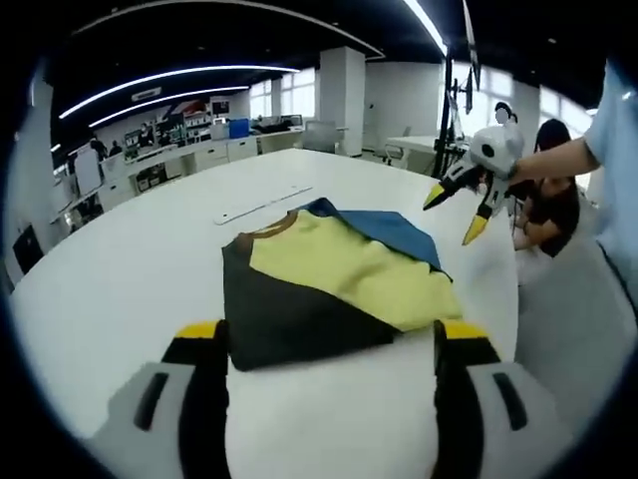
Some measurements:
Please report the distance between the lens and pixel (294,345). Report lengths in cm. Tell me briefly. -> About 18 centimetres.
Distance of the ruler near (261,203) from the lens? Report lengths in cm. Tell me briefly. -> Estimated at 50 centimetres.
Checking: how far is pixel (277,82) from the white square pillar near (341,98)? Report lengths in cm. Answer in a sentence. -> That's roughly 308 centimetres.
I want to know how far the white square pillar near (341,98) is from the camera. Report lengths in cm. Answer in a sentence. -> It's about 368 centimetres away.
